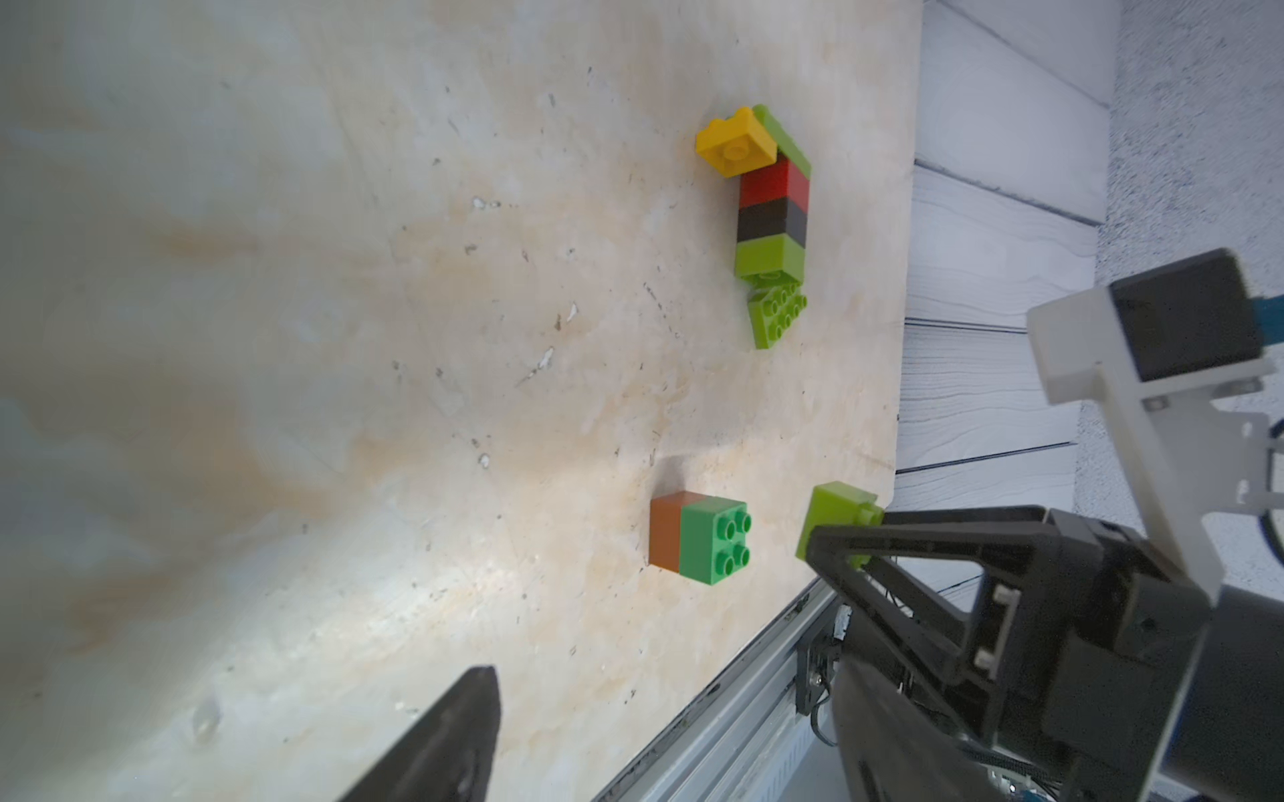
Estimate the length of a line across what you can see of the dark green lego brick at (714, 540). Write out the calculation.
Physical size ≈ 3.1 cm
Edges: (681, 539), (745, 542)
Apparent size = √((745 − 681)² + (542 − 539)²) = 64 px
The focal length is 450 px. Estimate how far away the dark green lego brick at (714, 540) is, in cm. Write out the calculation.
Depth = focal length × physical size ÷ apparent size = 450 × 3.1 ÷ 64 = 21.8 cm
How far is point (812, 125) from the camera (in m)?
0.35
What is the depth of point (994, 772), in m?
0.14
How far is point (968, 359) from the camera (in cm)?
62.7
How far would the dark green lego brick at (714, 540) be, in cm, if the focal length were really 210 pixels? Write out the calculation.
Depth = focal length × physical size ÷ apparent size = 210 × 3.1 ÷ 64 = 10.2 cm
